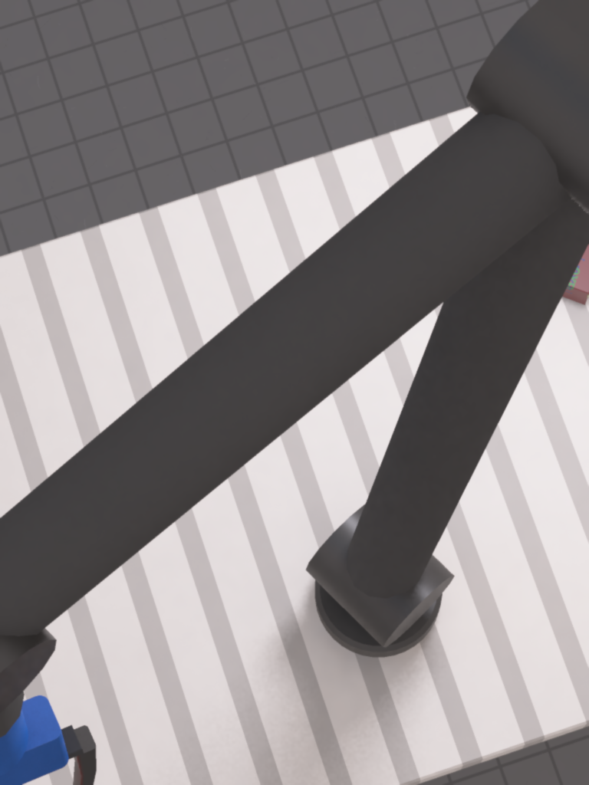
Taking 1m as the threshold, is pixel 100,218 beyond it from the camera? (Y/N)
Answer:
Y
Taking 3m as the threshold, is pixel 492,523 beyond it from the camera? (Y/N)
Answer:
N
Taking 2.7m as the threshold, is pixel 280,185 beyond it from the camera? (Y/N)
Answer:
N
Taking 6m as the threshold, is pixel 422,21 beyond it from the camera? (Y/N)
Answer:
N
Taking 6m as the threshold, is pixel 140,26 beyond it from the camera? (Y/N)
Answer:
N
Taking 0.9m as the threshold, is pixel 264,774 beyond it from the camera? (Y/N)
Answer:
Y
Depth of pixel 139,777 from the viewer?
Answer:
approx. 1.71m
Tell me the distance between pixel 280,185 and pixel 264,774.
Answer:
approx. 0.48m
